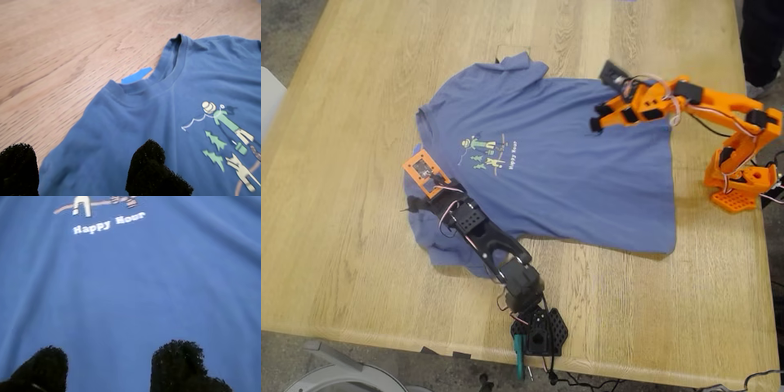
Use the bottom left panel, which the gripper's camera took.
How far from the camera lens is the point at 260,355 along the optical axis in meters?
0.21

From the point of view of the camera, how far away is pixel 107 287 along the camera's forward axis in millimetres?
248

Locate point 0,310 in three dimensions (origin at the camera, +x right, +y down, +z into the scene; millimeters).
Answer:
(-120, 15, 251)

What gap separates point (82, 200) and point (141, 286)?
0.13m

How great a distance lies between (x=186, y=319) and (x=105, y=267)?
0.09 metres

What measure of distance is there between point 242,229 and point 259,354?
12.2cm

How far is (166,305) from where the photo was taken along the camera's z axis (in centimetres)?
23.8

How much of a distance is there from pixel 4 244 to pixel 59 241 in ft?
0.20

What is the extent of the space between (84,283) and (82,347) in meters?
0.06

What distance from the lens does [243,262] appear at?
244 millimetres

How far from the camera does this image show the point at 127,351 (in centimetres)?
22.6

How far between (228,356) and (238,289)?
0.194 ft

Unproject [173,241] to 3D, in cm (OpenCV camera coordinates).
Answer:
(4.4, -5.3, 26.2)

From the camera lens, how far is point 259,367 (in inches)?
8.39

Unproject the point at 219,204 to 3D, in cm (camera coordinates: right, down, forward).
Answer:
(9.5, -9.5, 27.1)

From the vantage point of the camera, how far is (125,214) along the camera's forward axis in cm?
27.9

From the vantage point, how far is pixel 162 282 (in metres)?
0.25

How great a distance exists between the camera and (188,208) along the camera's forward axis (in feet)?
0.90
